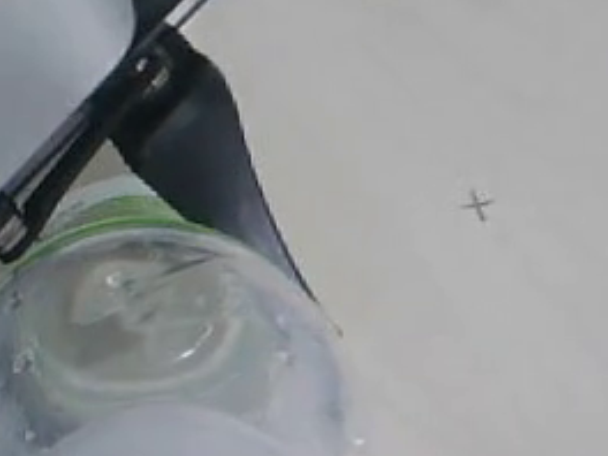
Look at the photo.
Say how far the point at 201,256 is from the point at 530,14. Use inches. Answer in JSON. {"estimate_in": 8.4}
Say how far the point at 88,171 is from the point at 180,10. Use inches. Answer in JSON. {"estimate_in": 1.5}
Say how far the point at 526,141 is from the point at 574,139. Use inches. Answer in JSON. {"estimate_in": 0.6}
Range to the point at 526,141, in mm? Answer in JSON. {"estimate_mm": 359}
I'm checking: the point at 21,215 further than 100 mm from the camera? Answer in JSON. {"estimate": true}
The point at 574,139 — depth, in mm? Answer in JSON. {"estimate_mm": 361}
